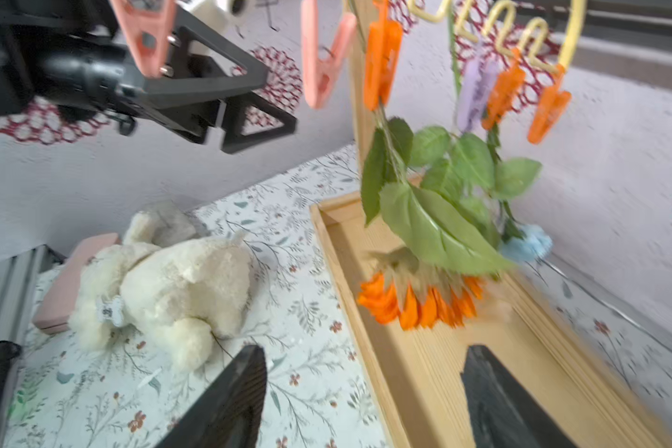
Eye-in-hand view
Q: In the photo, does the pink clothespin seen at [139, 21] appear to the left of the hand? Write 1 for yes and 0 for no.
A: 1
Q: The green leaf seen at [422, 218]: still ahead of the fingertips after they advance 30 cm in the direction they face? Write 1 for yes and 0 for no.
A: 0
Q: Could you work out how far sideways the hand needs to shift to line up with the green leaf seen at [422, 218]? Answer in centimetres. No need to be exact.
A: The lateral move that lines the hand up with the green leaf seen at [422, 218] is 4 cm to the right.
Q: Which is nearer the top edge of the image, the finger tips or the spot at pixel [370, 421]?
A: The finger tips are nearer the top of the image than the spot at pixel [370, 421].
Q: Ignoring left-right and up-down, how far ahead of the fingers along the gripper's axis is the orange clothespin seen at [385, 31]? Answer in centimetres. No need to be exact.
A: Looking down the gripper's axis, the fingertips are behind the orange clothespin seen at [385, 31] by 16 cm.
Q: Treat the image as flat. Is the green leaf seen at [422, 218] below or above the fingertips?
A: The green leaf seen at [422, 218] appears above the fingertips in the image.
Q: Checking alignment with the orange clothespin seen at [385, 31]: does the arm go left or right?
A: To reach the orange clothespin seen at [385, 31], the hand has to go right.
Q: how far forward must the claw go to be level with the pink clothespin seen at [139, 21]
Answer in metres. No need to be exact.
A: In the gripper's forward direction, the gap from the tips to the pink clothespin seen at [139, 21] measures 0.10 m.
